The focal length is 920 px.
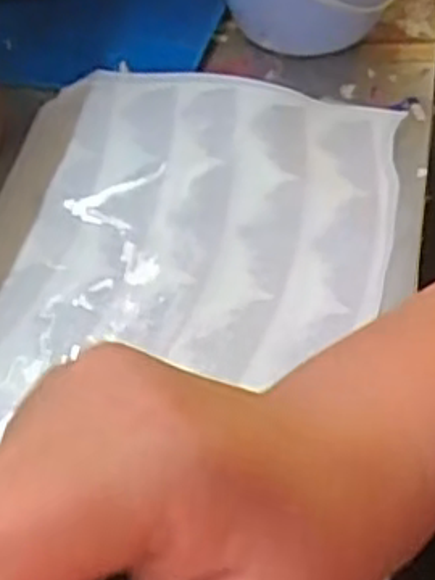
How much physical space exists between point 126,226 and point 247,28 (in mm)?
195

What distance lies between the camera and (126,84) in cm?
62.3

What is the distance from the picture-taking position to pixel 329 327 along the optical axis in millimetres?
502

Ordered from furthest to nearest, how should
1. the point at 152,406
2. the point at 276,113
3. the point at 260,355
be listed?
the point at 276,113 > the point at 260,355 > the point at 152,406

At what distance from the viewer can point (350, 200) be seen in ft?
1.820

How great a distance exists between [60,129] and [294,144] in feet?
0.497

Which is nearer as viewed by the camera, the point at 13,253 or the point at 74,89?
the point at 13,253

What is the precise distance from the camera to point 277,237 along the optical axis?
53.8 centimetres

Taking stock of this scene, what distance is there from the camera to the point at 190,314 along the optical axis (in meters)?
0.508

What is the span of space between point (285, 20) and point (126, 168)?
156 millimetres

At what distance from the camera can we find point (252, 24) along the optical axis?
63.8 centimetres

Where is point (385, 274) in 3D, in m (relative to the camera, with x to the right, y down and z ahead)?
(0.098, -0.009, 0.527)

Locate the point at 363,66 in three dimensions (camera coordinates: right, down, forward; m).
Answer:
(0.103, -0.157, 0.635)

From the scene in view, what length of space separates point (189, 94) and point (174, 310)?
0.558ft

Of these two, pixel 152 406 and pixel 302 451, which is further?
pixel 302 451

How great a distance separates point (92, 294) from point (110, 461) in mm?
365

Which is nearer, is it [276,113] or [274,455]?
[274,455]

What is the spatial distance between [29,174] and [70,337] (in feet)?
0.415

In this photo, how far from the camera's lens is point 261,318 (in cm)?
50.4

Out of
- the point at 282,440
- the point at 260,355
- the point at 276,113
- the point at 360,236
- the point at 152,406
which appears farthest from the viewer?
the point at 276,113

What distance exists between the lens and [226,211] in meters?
0.549

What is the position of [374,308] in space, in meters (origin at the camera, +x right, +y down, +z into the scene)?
(0.089, 0.010, 0.516)

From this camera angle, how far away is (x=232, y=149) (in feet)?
1.894
